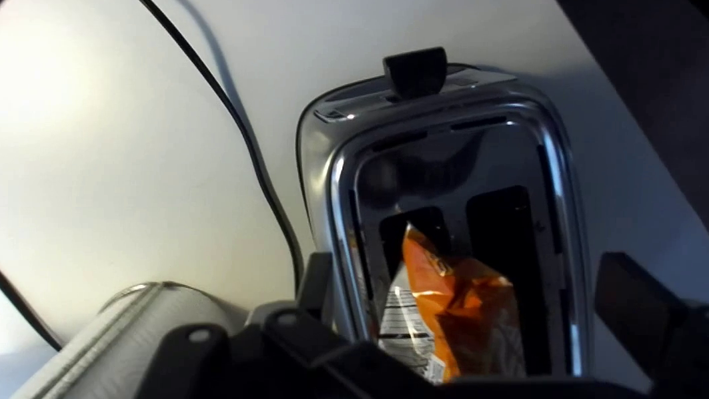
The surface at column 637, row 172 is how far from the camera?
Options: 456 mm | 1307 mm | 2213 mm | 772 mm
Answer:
456 mm
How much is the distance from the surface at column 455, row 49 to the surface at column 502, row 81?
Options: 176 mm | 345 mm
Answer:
176 mm
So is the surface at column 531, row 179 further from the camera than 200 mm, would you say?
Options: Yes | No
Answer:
Yes
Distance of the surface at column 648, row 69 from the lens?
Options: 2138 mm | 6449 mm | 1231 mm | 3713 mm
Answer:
1231 mm
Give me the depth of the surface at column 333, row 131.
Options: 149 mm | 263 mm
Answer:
263 mm
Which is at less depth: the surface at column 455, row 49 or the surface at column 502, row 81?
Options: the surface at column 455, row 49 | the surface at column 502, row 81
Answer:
the surface at column 502, row 81
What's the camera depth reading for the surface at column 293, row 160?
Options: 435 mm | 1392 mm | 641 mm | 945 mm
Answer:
435 mm
